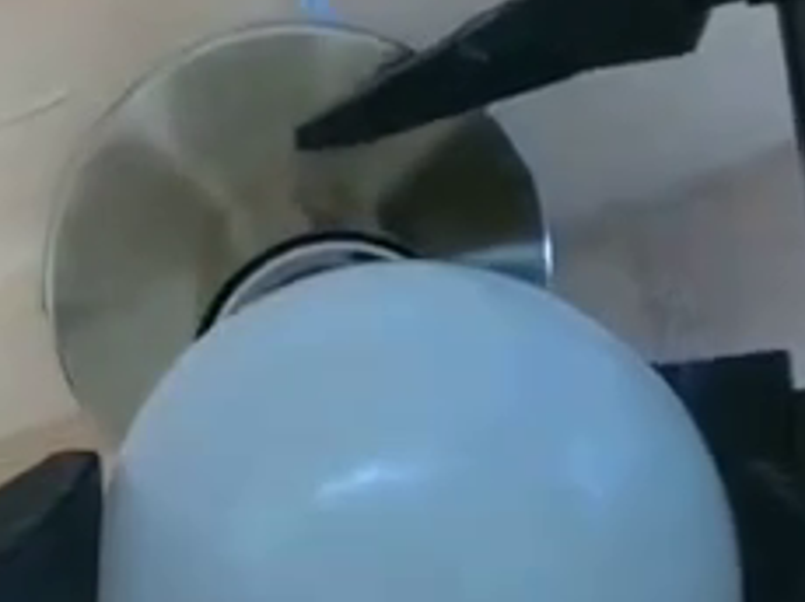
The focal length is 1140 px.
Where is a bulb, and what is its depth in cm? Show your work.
Pixel: (425, 565)
Edge pixels: (106, 586), (736, 586)
Span in the image = 736 - 106 = 630 px
Actual span ≈ 5.4 cm
Depth = focal length × actual span / span in the image = 1140 × 5.4 / 630 = 9.8 cm
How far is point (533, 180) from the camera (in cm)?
23.6
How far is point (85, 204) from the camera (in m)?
0.230
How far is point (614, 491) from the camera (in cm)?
9.2
